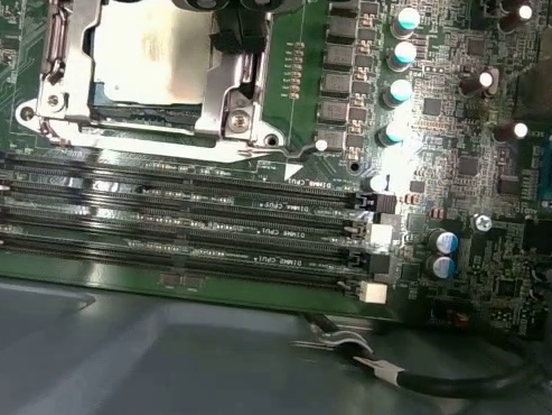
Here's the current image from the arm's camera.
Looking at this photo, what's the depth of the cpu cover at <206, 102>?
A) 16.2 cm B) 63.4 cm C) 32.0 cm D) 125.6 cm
A
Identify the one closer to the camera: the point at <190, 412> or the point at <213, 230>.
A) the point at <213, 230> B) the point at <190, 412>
B
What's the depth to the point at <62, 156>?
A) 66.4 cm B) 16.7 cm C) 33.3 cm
B
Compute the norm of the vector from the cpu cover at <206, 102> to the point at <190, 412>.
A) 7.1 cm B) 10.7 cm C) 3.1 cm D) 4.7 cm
B
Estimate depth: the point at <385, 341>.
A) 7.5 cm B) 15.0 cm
B
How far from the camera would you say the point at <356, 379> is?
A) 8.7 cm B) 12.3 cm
B
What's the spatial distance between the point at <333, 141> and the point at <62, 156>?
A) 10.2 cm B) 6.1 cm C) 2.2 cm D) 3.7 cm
A
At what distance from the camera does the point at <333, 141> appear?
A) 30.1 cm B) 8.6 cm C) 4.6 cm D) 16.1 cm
D
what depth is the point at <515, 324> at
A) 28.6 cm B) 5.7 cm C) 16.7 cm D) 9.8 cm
C
